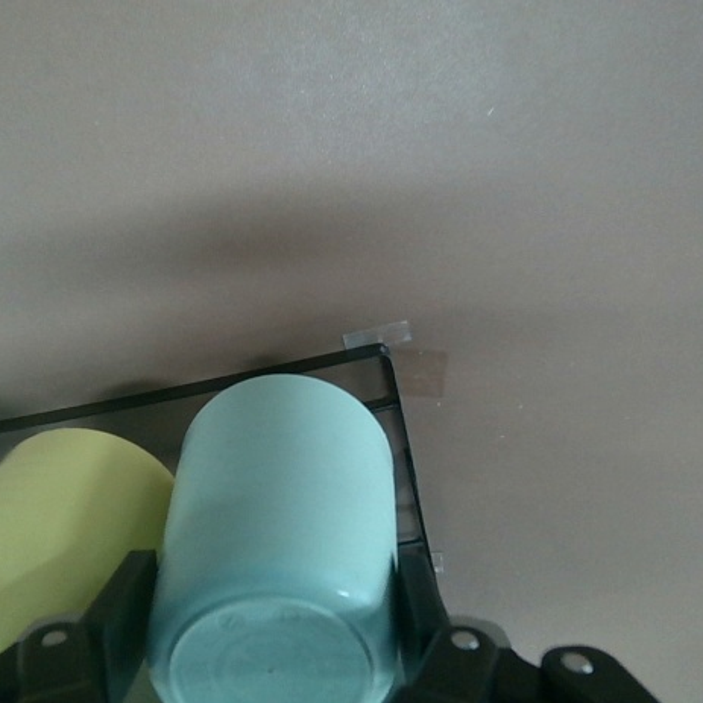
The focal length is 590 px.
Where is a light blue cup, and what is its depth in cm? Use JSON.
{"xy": [271, 636], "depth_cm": 12.0}
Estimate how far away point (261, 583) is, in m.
0.118
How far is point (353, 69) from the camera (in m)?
0.230
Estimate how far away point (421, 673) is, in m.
0.101
